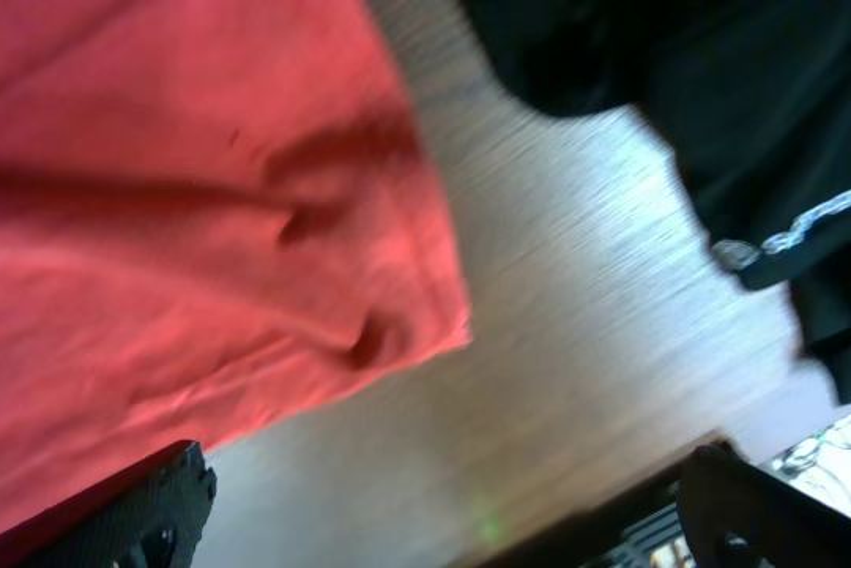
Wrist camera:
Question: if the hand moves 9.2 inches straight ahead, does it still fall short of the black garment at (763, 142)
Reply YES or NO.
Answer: NO

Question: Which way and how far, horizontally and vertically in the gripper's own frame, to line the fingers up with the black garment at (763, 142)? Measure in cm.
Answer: right 12.1 centimetres, then up 3.9 centimetres

